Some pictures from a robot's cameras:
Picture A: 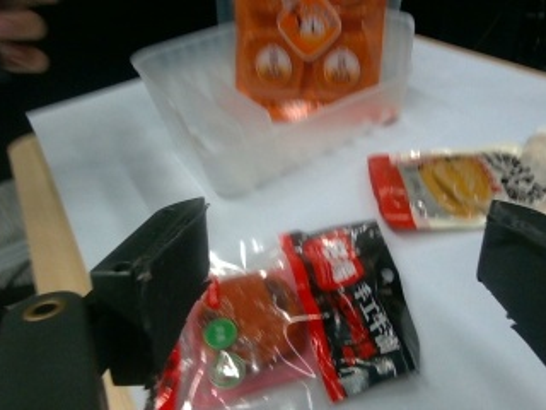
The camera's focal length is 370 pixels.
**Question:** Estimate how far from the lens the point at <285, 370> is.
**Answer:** Approx. 195 mm.

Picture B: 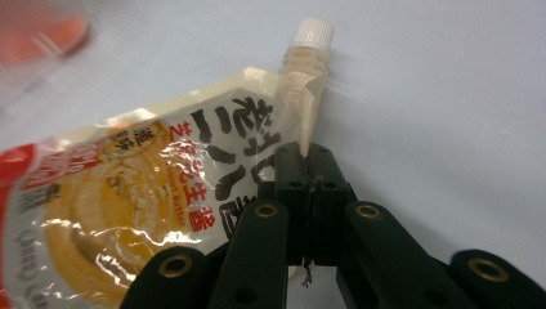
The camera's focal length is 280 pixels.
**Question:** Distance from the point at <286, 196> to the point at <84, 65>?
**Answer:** Approx. 154 mm.

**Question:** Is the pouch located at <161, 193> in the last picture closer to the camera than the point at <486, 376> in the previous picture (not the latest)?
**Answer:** Yes.

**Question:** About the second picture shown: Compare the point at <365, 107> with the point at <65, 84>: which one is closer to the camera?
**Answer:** The point at <365, 107>.

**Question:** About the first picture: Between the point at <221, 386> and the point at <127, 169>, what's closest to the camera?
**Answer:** The point at <221, 386>.

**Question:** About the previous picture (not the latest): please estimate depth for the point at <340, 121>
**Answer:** Approx. 327 mm.

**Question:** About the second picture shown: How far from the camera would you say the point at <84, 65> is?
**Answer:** Approx. 161 mm.

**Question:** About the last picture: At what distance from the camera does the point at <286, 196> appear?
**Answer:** Approx. 77 mm.

